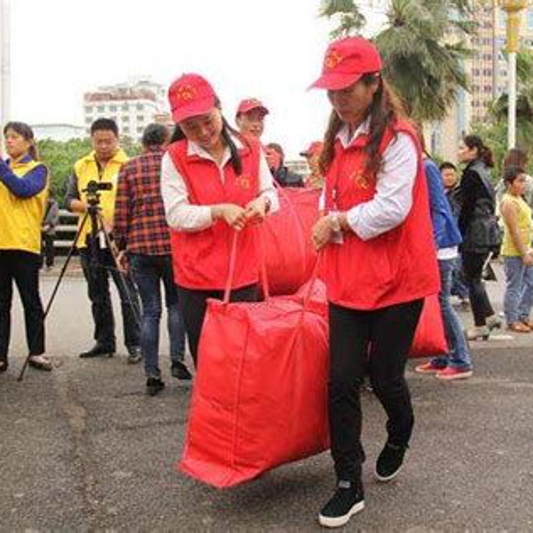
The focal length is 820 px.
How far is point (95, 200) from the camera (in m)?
5.918
